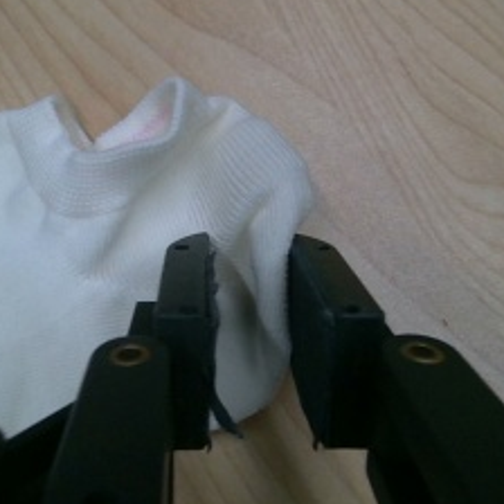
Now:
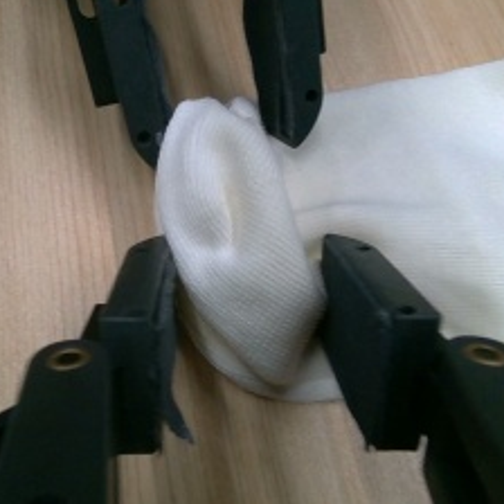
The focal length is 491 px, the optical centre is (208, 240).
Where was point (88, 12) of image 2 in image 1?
moved
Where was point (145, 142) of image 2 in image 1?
moved
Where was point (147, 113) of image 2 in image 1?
moved
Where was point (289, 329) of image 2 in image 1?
moved
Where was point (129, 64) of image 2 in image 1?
moved
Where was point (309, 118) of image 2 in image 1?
moved
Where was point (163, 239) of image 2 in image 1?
moved
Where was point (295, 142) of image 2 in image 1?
moved
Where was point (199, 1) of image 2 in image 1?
out of view
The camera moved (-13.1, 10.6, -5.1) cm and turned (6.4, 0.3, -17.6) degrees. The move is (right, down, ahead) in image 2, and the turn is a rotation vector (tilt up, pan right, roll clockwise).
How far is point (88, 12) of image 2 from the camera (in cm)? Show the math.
Match in image 1: it moved, so can't triangulate
Depth by eye ≈ 10.5 cm
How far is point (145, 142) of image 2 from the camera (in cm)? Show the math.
Match in image 1: it moved, so can't triangulate
Depth by eye ≈ 10.9 cm
